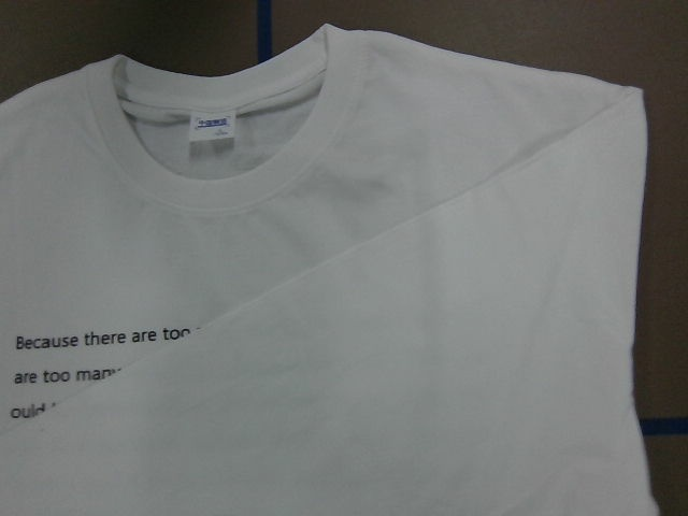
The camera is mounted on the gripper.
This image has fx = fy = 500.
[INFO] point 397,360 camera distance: 307 millimetres.
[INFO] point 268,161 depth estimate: 333 millimetres.
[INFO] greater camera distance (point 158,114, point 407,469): Point 158,114.
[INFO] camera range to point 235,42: 346 millimetres.
